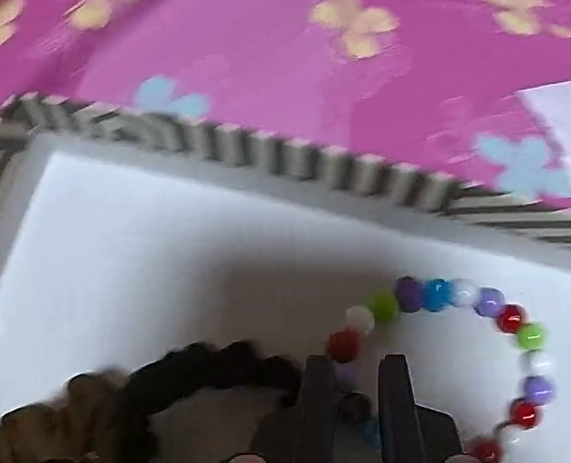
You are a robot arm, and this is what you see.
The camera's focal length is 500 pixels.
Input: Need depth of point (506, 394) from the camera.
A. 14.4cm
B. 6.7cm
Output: A.
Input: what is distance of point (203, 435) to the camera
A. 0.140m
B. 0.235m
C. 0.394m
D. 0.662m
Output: A.
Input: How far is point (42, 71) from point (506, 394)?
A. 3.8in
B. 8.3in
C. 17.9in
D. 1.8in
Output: B.
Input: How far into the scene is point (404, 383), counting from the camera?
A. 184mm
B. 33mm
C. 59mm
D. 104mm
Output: D.
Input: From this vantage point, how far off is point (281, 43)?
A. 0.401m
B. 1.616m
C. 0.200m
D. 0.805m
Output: C.
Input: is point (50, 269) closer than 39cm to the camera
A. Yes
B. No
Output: A.
